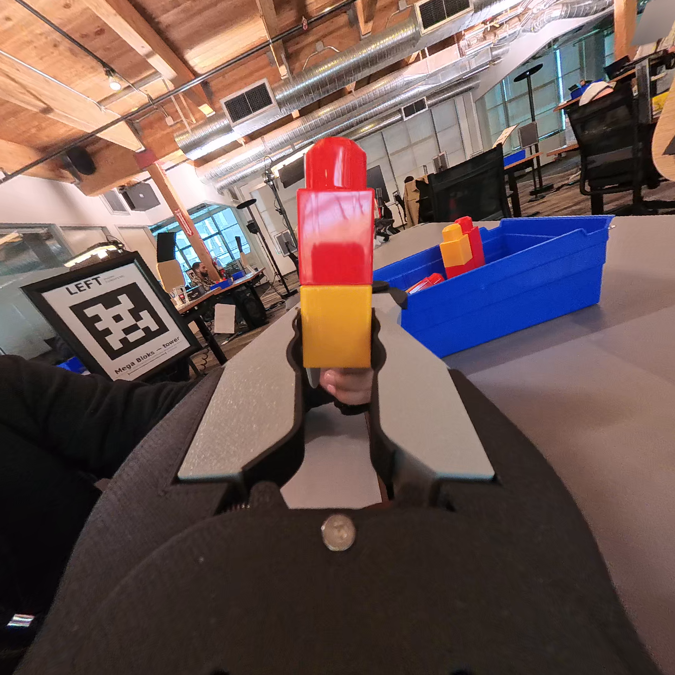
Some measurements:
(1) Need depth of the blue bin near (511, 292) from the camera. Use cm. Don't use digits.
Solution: Thirty-three centimetres
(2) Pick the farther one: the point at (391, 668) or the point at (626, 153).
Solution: The point at (626, 153)
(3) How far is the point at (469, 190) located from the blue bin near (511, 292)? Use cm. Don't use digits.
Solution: One hundred seventy-nine centimetres
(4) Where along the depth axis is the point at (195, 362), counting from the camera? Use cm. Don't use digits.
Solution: Three hundred sixty-seven centimetres
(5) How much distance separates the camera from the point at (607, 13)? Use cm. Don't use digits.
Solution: Four hundred forty-two centimetres
